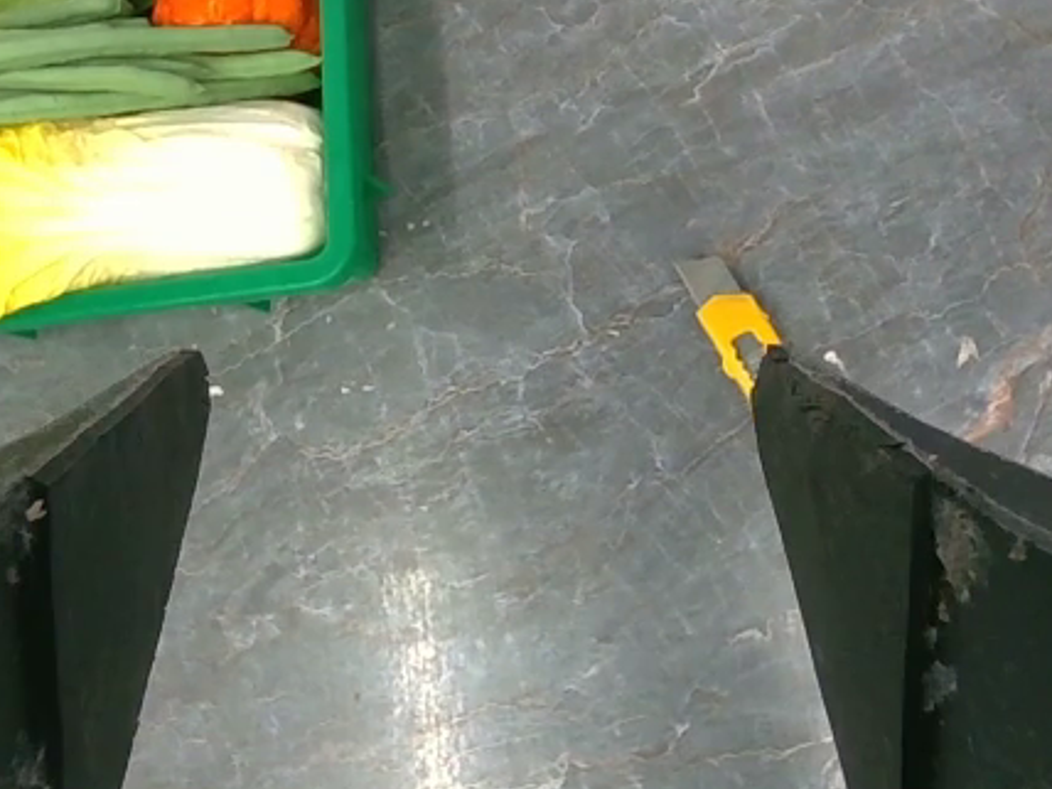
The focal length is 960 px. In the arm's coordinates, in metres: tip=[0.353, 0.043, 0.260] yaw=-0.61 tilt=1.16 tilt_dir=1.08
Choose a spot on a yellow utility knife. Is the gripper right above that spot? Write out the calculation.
Yellow utility knife: at (733, 318)
Going straight down, the gripper lands at: (657, 458)
Offset right in the picture ≈ 0.034 m
Offset up in the picture ≈ 0.052 m
Picture right, in the arm's axes = (cos(yaw), sin(yaw)) = (cos(-0.61), sin(-0.61)) = (0.820, -0.573)
Picture up, in the arm's axes = (-sin(yaw), cos(yaw)) = (0.573, 0.820)
Move = offset right · picture right + offset up · picture up = 0.034 · (0.820, -0.573) + 0.052 · (0.573, 0.820) = (0.058, 0.023) m
Goal = tip + move = (0.353, 0.043) + (0.058, 0.023) = (0.411, 0.066) m
Distance to move = √(0.058² + 0.023²) = 0.062 m
Lined up (within 0.02 m)? 0.062 ≥ 0.02, so no
